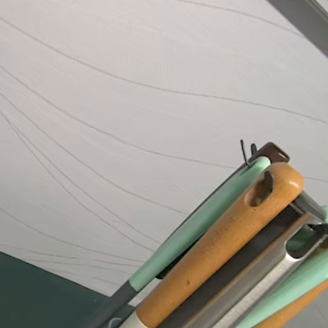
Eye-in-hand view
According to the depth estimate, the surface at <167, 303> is 0.299m from the camera.
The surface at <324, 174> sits 0.896m from the camera.
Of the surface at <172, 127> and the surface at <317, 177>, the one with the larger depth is the surface at <317, 177>.
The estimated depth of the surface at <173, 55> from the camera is 0.659m.
